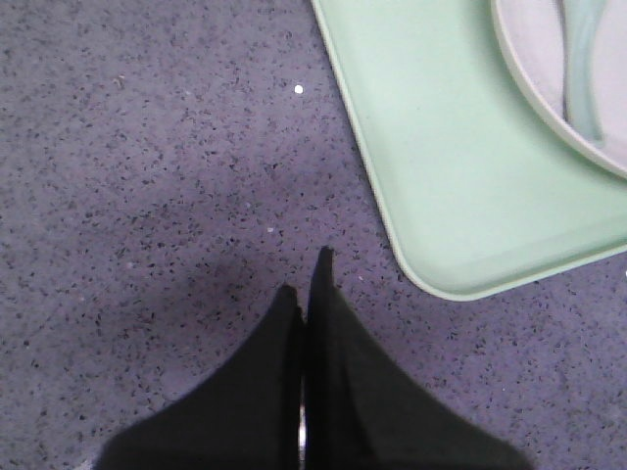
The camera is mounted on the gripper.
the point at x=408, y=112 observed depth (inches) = 11.1
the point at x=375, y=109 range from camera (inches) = 11.0
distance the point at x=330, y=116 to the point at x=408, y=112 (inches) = 1.8
